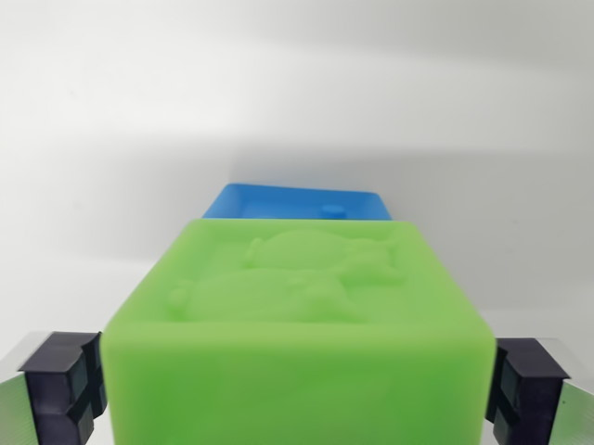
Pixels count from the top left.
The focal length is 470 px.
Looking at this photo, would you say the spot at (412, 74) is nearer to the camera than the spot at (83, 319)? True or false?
True.
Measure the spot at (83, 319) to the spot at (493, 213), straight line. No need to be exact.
155 mm.
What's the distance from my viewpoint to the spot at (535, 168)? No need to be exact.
161 mm.
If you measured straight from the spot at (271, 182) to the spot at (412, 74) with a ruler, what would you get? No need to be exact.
58 mm.
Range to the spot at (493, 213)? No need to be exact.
165 mm.
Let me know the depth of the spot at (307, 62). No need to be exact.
151 mm.
